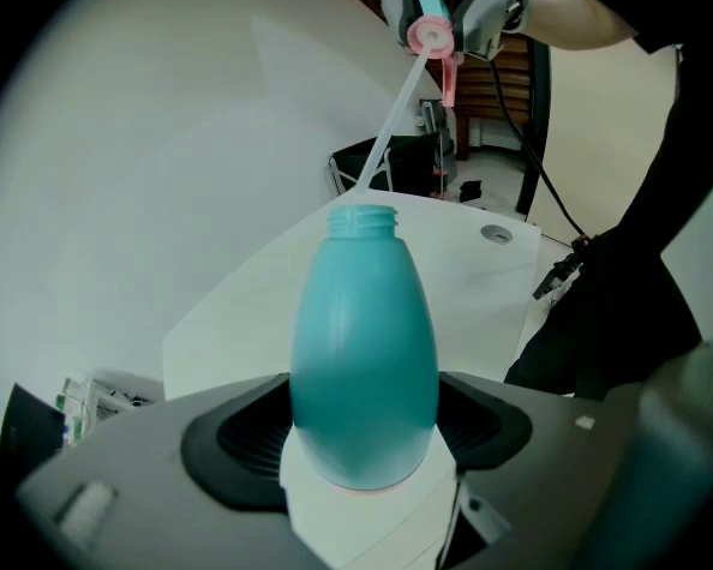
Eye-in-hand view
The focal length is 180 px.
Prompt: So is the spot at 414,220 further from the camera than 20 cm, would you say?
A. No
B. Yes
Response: B

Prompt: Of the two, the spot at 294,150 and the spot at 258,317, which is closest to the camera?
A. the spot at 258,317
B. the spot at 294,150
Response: A

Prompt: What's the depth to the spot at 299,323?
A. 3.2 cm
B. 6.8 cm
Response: B

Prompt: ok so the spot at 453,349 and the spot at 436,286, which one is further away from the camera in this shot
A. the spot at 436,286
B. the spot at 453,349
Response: A

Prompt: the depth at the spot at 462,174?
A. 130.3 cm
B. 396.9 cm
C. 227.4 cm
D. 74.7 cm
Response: C

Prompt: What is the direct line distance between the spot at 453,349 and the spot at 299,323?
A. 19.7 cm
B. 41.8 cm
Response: A

